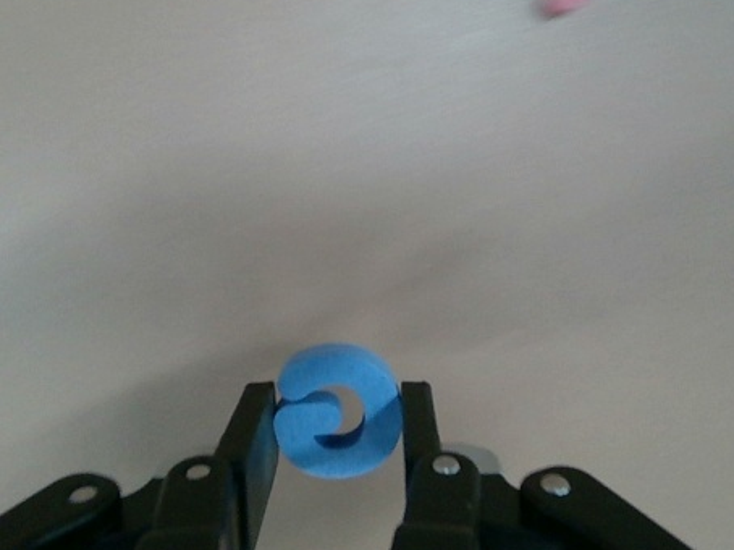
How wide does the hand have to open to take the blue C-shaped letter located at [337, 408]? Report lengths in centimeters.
approx. 3.0 cm
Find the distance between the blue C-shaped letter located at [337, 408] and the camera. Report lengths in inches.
approx. 5.9 in
